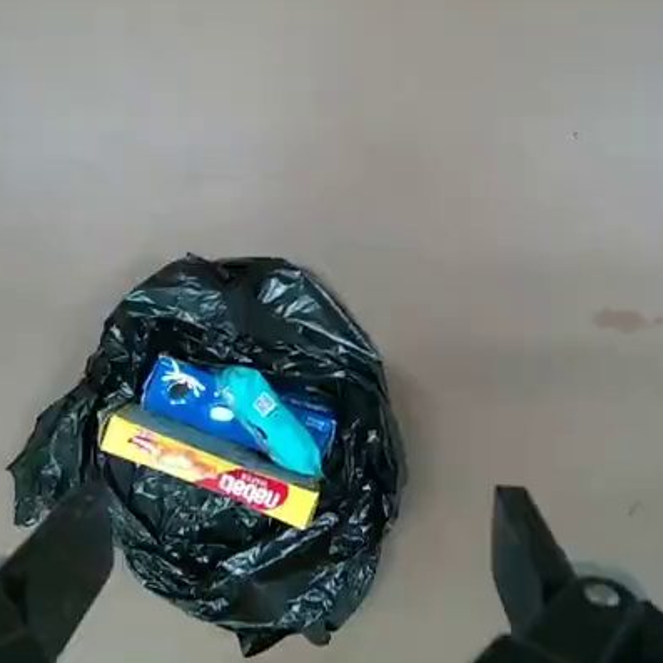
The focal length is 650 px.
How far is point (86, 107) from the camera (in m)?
0.621
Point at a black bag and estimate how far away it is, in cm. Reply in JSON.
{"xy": [264, 578], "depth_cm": 64.9}
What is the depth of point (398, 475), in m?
0.622
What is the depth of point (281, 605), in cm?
62.8
